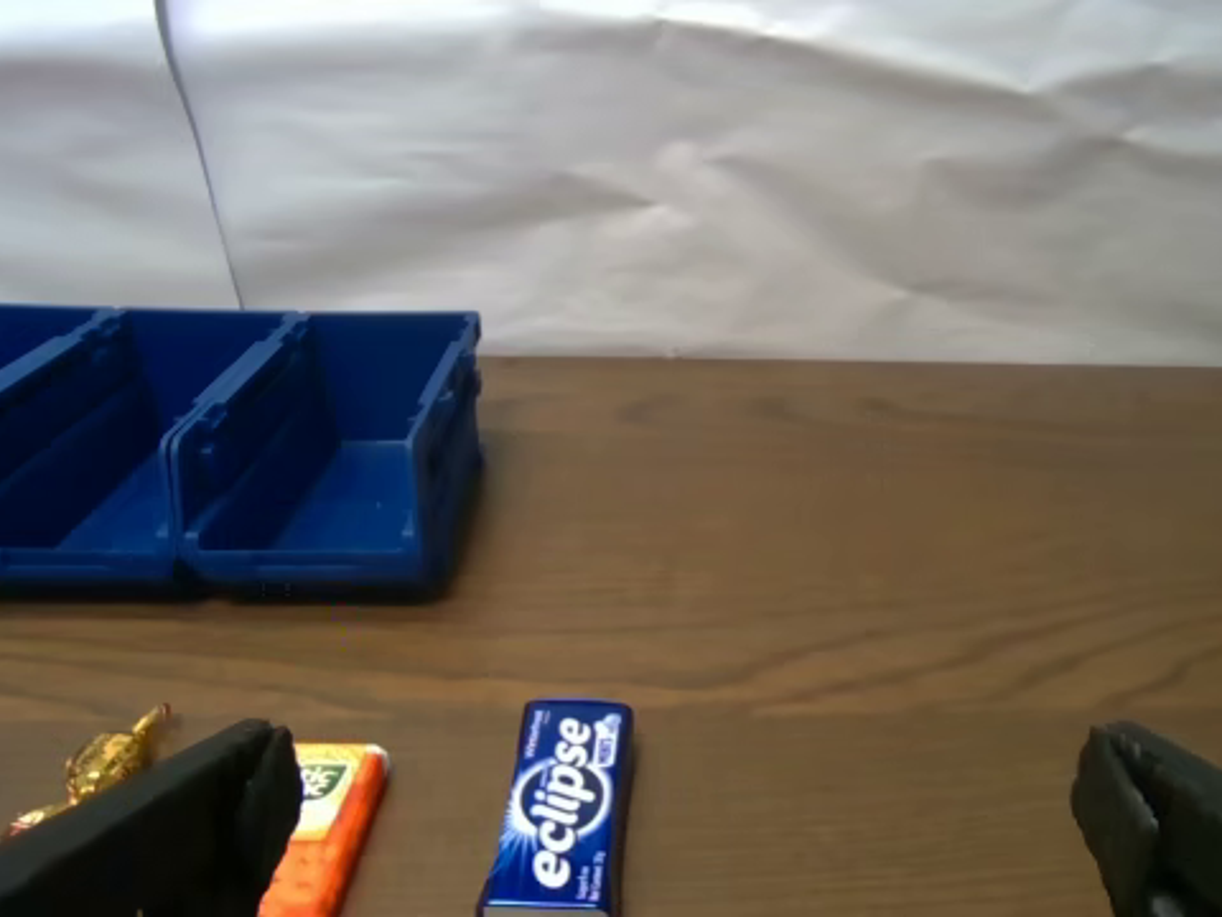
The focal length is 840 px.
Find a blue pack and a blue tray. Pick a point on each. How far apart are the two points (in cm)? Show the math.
Blue pack: pixel (558, 862), depth: about 24.5 cm
Blue tray: pixel (327, 454), depth: about 47.0 cm
Gap across the image: about 20.9 cm
Depth gap = 47.0 - 24.5 = 22.5 cm
Distance = sqrt(gap across the image^2 + depth gap^2) = sqrt(20.9^2 + 22.5^2) = 30.7 cm
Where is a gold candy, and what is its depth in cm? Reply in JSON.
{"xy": [118, 755], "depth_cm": 28.5}
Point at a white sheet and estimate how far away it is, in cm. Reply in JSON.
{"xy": [49, 207], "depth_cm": 54.8}
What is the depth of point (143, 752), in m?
0.29
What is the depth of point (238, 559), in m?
0.34
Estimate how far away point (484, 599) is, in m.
0.38
